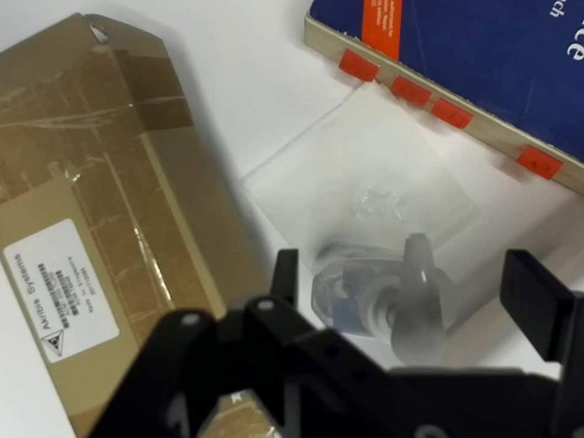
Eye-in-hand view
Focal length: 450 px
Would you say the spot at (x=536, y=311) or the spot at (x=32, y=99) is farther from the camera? The spot at (x=32, y=99) is farther.
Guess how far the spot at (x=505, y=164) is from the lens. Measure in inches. It's 12.4 inches away.
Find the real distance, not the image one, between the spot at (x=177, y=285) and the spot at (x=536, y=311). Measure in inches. Somewhere around 7.5 inches.
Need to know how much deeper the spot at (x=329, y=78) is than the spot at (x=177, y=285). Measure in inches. It's 2.3 inches farther away.
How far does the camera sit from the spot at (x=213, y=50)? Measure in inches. The depth is 12.7 inches.
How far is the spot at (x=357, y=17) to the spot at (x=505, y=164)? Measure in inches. Around 5.8 inches.
